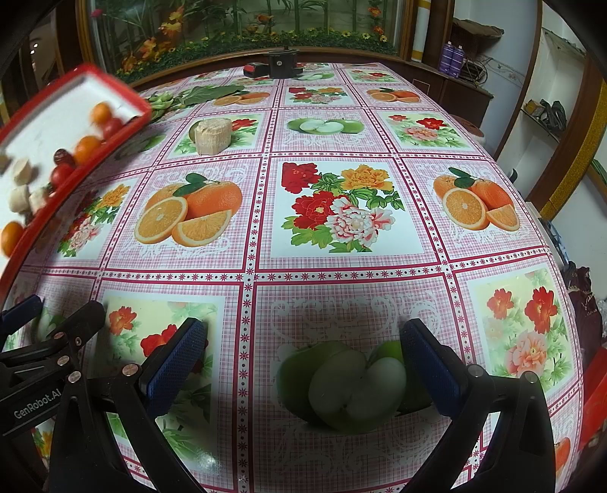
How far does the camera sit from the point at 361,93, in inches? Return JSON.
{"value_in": 11.6}
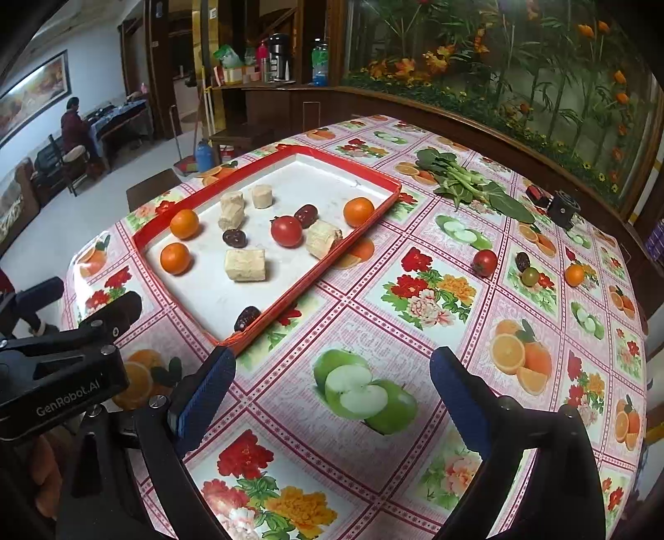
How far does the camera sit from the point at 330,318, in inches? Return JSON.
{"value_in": 8.6}
